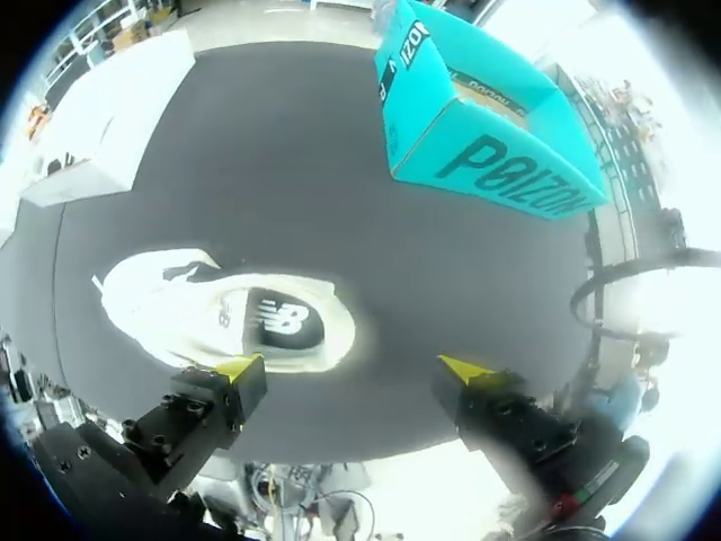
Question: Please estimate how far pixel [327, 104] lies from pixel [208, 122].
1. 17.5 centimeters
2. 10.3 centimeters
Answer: 1

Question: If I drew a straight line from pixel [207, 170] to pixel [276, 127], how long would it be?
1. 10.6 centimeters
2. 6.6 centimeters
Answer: 1

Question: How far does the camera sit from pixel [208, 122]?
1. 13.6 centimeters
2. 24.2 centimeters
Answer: 2

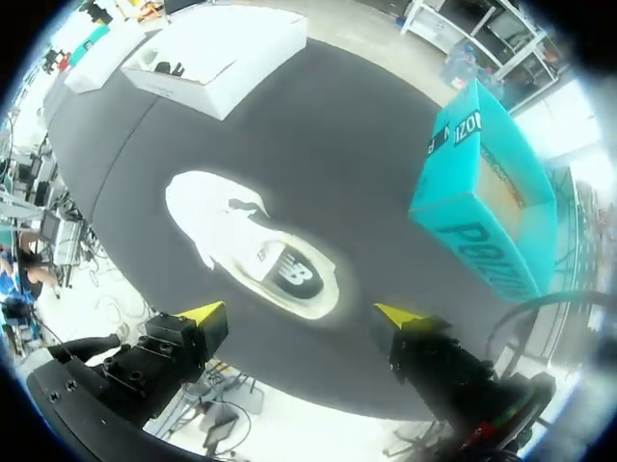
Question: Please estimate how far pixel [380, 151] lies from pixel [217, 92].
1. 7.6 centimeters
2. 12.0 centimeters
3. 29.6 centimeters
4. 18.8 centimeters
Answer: 3

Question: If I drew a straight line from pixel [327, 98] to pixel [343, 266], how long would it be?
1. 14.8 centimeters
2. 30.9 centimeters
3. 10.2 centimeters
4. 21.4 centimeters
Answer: 2

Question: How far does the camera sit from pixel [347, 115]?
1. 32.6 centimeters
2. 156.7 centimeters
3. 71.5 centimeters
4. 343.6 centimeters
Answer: 1

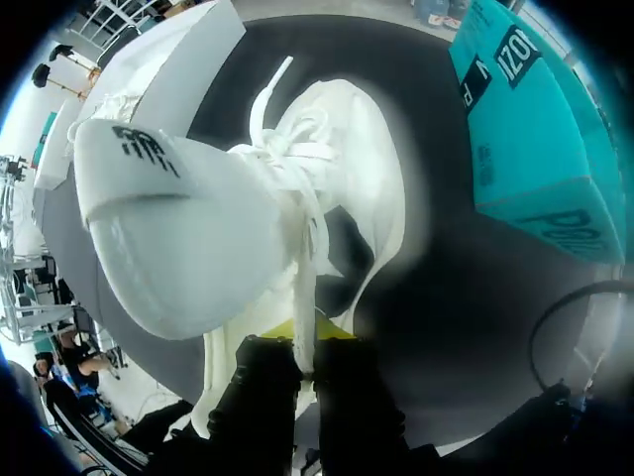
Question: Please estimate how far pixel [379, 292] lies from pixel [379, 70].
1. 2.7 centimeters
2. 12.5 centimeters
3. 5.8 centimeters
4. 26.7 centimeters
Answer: 4

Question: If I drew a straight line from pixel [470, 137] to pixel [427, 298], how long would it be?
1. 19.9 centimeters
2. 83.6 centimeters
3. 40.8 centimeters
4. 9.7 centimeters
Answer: 1

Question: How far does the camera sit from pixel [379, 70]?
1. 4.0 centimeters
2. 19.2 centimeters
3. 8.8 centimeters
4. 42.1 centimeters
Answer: 2

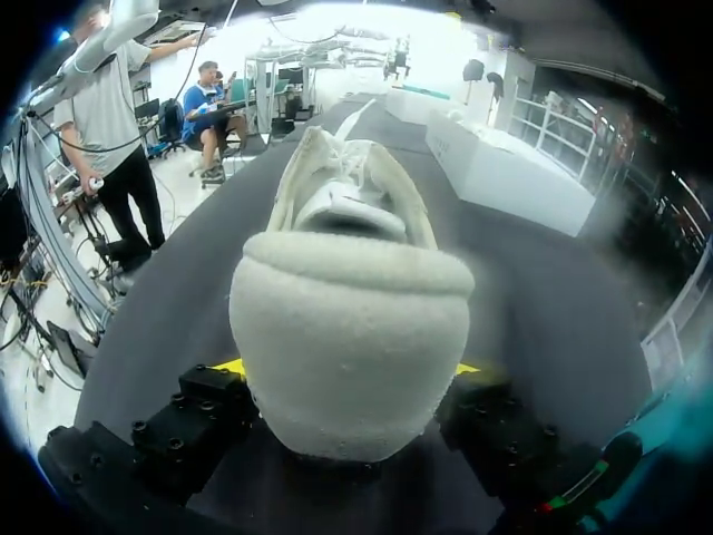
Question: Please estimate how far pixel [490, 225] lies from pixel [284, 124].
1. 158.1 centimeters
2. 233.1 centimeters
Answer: 2

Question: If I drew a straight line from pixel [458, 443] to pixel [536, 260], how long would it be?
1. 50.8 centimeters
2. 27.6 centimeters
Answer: 2

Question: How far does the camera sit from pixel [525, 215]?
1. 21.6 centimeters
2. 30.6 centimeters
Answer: 2

